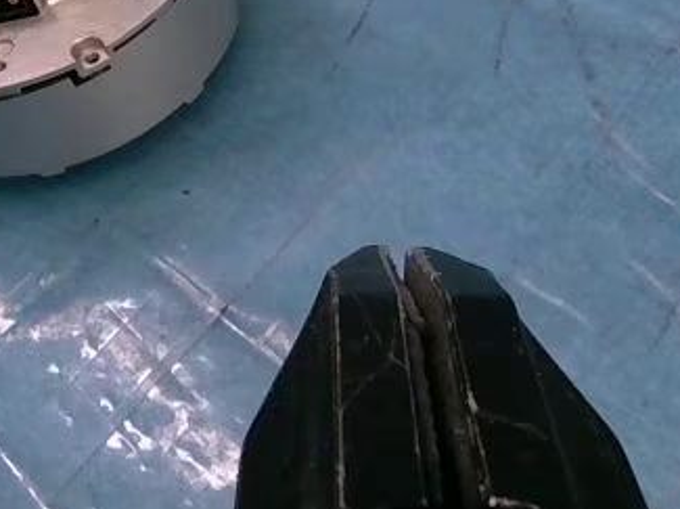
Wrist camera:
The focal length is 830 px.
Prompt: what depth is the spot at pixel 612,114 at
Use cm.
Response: 17.4 centimeters

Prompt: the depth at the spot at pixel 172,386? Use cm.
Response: 15.9 centimeters

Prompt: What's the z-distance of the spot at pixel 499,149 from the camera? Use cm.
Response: 17.4 centimeters

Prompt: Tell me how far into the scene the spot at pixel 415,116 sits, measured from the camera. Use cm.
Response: 18.1 centimeters

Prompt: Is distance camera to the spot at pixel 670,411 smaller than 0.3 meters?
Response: yes

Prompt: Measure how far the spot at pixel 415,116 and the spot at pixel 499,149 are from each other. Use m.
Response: 0.020 meters

